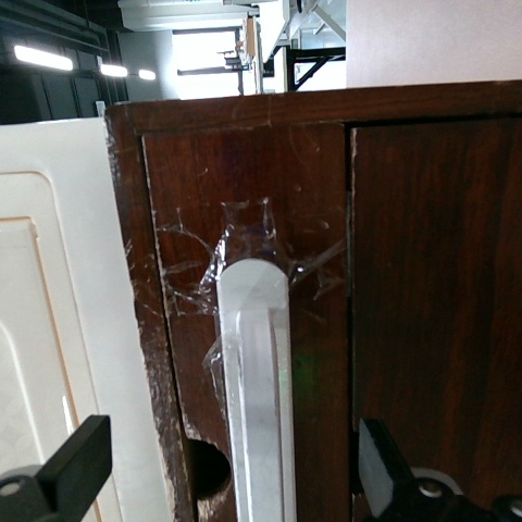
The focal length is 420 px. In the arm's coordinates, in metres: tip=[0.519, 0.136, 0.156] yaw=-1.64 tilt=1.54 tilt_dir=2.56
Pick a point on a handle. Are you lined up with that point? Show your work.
Handle: at (257, 392)
Going straight down, the gripper lands at: (249, 401)
Gap right in the picture ~ -0.003 m
Gap up in the picture ~ 0.006 m
Picture right, in the arm's axes = (cos(yaw), sin(yaw)) = (cos(-1.64), sin(-1.64)) = (-0.069, -0.998)
Picture up, in the arm's axes = (-sin(yaw), cos(yaw)) = (0.998, -0.069)
Move = gap right * picture right + gap up * picture up = -0.003 * (-0.069, -0.998) + 0.006 * (0.998, -0.069) = (0.006, 0.003) m
Target = tip + move = (0.519, 0.136) + (0.006, 0.003) = (0.525, 0.139) m
Distance to move = sqrt(0.006**2 + 0.003**2) = 0.007 m
Lined up (within 0.02 m)? 0.007 < 0.02, so yes
